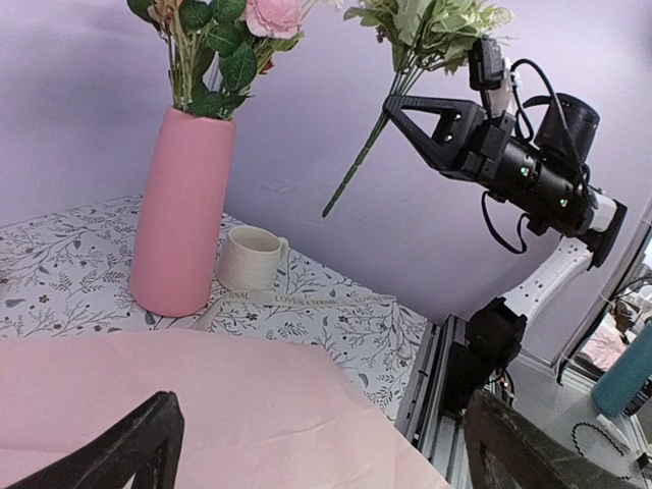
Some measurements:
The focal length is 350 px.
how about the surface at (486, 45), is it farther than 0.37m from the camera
no
